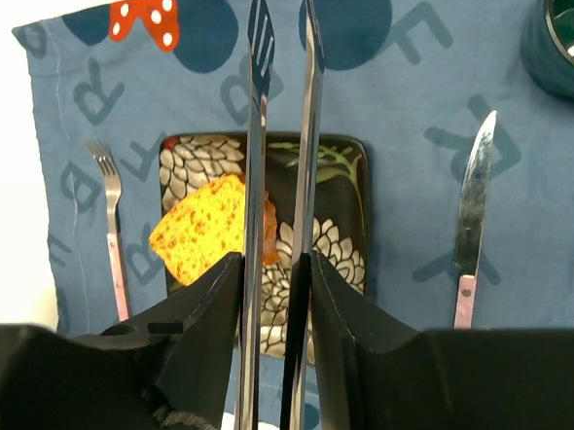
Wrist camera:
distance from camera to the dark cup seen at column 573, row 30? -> Close to 9.3 inches.
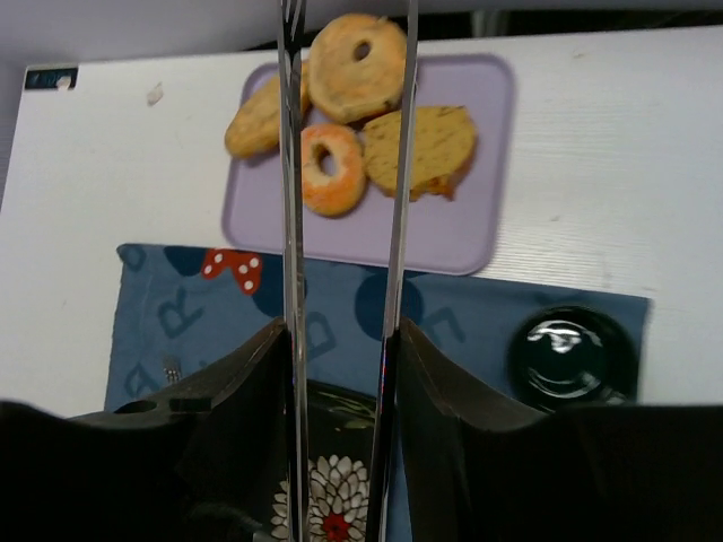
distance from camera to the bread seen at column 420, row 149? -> Close to 16.6 inches.
